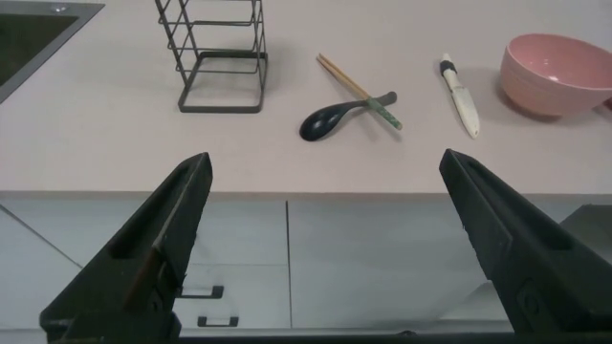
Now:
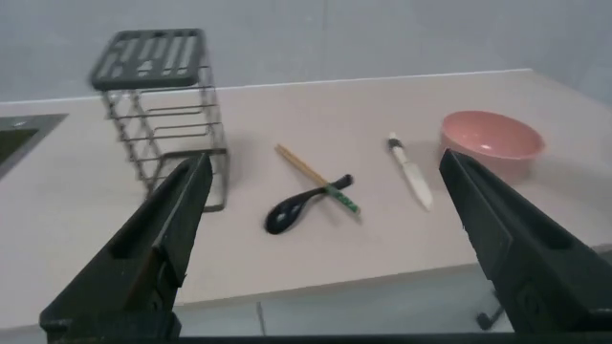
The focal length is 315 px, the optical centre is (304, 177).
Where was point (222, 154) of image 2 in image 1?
[261, 58]
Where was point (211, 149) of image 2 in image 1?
[251, 50]
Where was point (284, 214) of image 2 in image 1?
[321, 122]
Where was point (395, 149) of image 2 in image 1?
[447, 72]
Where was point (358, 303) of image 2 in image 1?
[384, 220]
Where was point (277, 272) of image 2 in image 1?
[309, 176]
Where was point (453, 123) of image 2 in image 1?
[521, 47]
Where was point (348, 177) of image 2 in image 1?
[393, 94]
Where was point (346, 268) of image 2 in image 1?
[379, 181]
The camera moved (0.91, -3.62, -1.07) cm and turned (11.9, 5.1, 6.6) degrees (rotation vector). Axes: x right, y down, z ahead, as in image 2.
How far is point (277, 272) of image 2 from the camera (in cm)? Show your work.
In image 1: (309, 176)
Lens distortion: small
With the camera's turn undone = (309, 176) rotated by (-11.9, -5.1, -6.6) degrees = (284, 243)
Disparity in y = 243 - 272 = -29 px
Pixels from centre = 243 - 177 = 66 px
Depth = (focal length * move down - pixels from centre * move ahead) / disparity = (315 * (-3.62) - 66 * (-1.07)) / (-29) = (-1140.3 - (-70.62)) / (-29) = -1069.68 / (-29) = 36.9 cm
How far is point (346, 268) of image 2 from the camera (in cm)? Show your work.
In image 1: (379, 181)
Lens distortion: small
With the camera's turn undone = (379, 181) rotated by (-11.9, -5.1, -6.6) degrees = (355, 240)
Disparity in y = 240 - 268 = -28 px
Pixels from centre = 240 - 177 = 63 px
Depth = (focal length * move down - pixels from centre * move ahead) / disparity = (315 * (-3.62) - 63 * (-1.07)) / (-28) = (-1140.3 - (-67.41)) / (-28) = -1072.89 / (-28) = 38.3 cm
